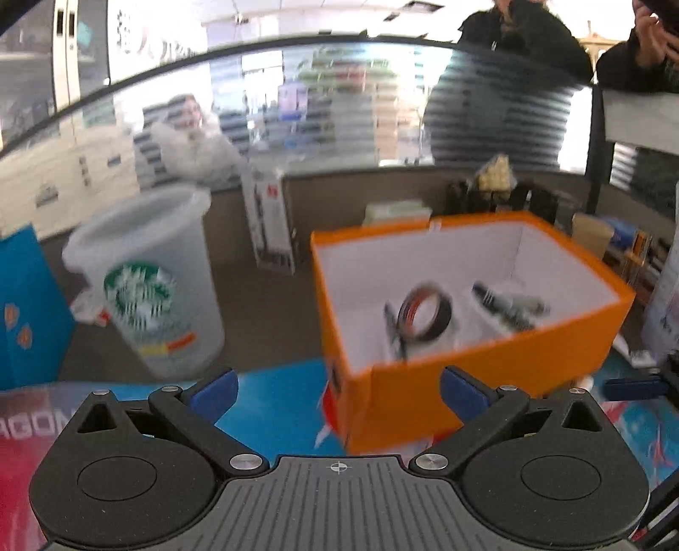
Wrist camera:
| the spot at 181,69 depth from viewpoint (inches) | 13.1 |
| depth reading for the spot at 437,395 (inches) | 7.8 |
| the spot at 249,286/the spot at 302,25 closer to camera | spot at 249,286 |
| range delta the spot at 563,230 minus the spot at 593,359 (inches) | 10.5 |
| the spot at 567,411 z-depth (inches) | 2.8 |
| the spot at 302,25 to the spot at 593,359 dist (inches) | 134.9 |
